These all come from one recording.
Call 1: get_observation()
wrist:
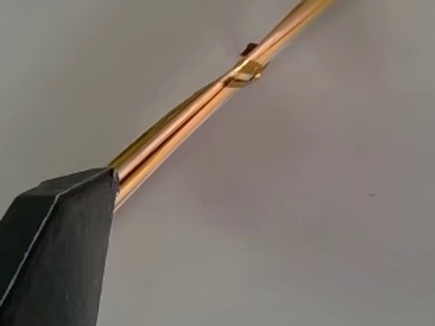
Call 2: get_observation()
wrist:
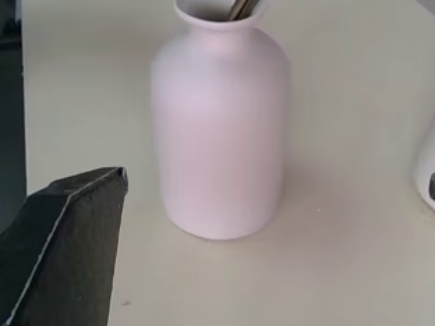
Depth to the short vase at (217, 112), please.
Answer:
26.8 cm
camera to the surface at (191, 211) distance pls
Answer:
31.2 cm
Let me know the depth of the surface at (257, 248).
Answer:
33.7 cm
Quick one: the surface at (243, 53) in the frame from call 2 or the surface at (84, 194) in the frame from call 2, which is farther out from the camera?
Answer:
the surface at (243, 53) in the frame from call 2
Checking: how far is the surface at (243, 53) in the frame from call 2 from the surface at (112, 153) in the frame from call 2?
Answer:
16.7 cm
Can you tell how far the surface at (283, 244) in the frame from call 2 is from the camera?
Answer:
33.9 cm
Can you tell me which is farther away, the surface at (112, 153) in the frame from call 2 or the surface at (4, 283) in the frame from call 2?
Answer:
the surface at (112, 153) in the frame from call 2
